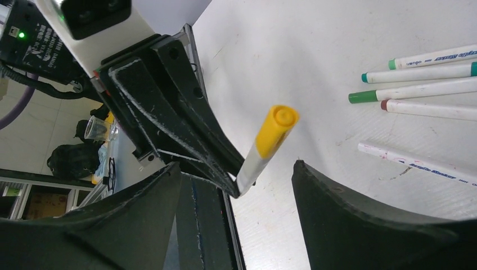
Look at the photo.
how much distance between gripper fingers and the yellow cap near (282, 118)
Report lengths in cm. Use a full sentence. The separation between the fingertips and the yellow cap near (282, 118) measures 6.0cm.
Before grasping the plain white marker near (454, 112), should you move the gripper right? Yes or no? Yes
